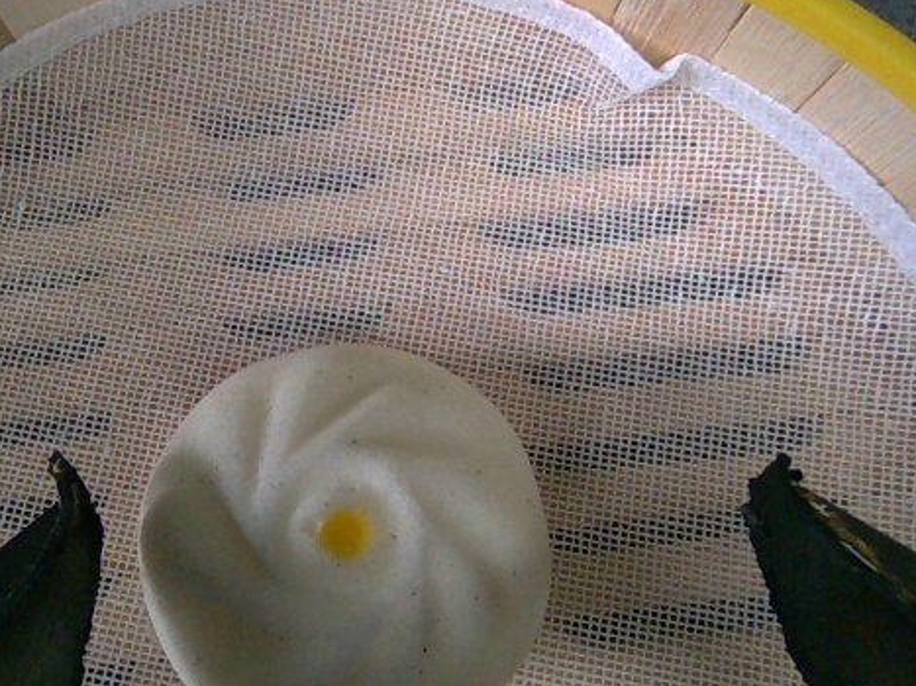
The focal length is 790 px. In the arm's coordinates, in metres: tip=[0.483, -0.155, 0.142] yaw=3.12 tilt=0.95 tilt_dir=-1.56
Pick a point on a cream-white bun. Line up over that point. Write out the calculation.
Cream-white bun: at (346, 532)
Going straight down, the gripper lands at: (410, 507)
Error right in the image ≈ -0.008 m
Error up in the image ≈ -0.005 m
Image right, in the arm's axes = (cos(yaw), sin(yaw)) = (cos(3.12), sin(3.12)) = (-1.000, 0.022)
Image up, in the arm's axes = (-sin(yaw), cos(yaw)) = (-0.022, -1.000)
Move = error right * image right + error up * image up = -0.008 * (-1.000, 0.022) + (-0.005) * (-0.022, -1.000) = (0.008, 0.005) m
Target = tip + move = (0.483, -0.155) + (0.008, 0.005) = (0.491, -0.150) m
Distance to move = sqrt(0.008^2 + 0.005^2) = 0.009 m
Lined up before moving (within 0.02 m)? 0.009 < 0.02, so yes
